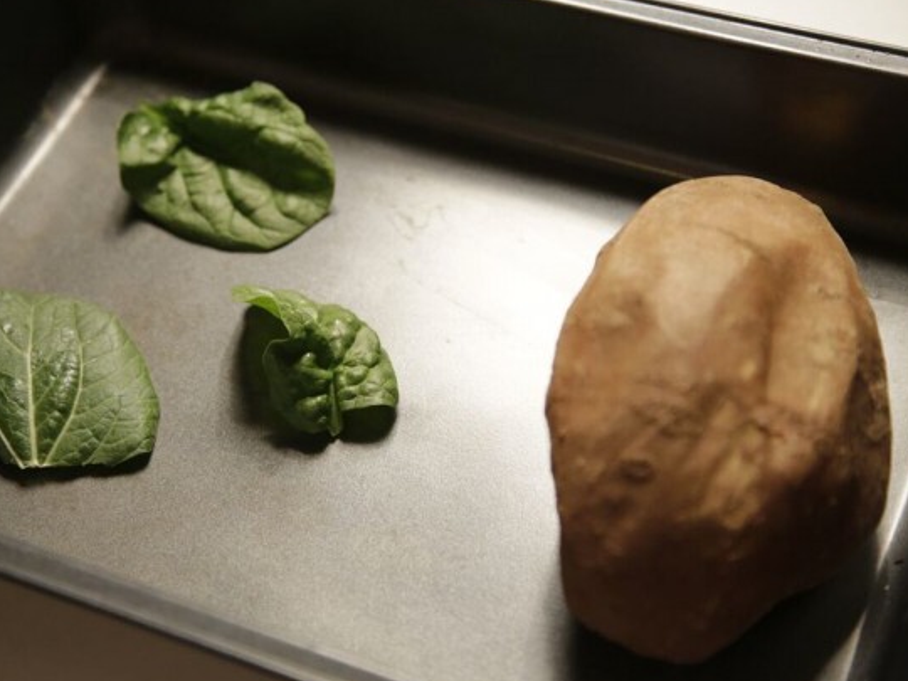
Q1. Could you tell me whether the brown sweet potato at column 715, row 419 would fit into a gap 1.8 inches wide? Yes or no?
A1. No.

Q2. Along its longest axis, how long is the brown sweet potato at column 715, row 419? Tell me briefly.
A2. Looks like 4.6 inches.

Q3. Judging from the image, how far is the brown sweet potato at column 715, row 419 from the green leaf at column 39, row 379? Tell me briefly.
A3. ~8.0 inches

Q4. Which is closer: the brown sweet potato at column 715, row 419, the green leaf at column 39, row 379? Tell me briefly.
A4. The brown sweet potato is closer.

